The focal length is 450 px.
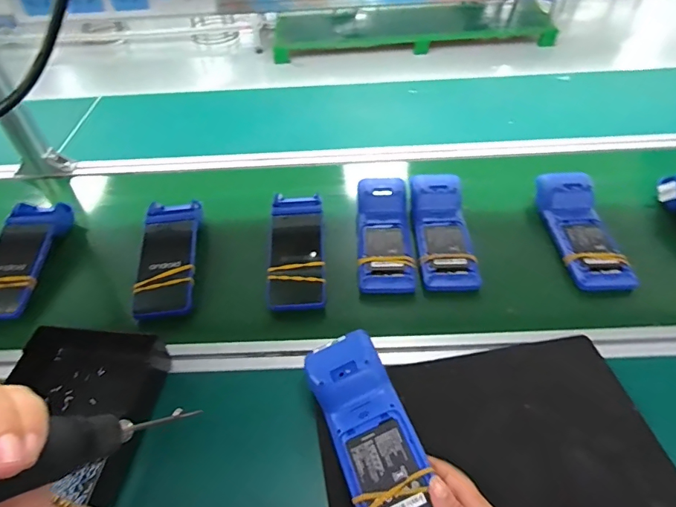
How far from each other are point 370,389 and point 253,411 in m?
0.146

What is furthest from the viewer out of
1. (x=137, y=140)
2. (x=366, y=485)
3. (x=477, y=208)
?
(x=137, y=140)

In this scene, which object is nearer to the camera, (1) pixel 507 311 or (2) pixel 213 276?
(1) pixel 507 311

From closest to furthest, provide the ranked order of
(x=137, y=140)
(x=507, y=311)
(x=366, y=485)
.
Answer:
(x=366, y=485), (x=507, y=311), (x=137, y=140)

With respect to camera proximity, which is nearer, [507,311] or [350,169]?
[507,311]

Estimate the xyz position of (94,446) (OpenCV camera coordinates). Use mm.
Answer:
(-127, 101, 235)

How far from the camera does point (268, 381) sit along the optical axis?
0.548m

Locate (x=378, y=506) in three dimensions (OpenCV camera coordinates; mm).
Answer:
(37, 231, 414)

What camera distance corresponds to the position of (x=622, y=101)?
1017 millimetres

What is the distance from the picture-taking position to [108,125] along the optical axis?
1.009 meters

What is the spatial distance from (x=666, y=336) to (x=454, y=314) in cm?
25.8

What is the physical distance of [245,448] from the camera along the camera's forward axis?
50.0cm

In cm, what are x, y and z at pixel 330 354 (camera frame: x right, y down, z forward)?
(-0.8, 11.1, 49.7)

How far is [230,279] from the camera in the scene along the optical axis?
787 millimetres

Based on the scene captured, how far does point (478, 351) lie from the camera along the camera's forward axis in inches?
21.97

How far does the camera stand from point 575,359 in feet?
1.751

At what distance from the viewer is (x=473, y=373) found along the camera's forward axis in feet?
1.775

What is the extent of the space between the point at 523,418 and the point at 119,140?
0.946 m

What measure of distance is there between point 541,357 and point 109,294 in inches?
25.52

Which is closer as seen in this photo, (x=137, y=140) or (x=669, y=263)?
(x=669, y=263)

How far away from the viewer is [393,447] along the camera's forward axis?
1.459 ft

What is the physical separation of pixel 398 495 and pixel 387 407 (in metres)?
0.084

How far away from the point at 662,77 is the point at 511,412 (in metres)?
0.971
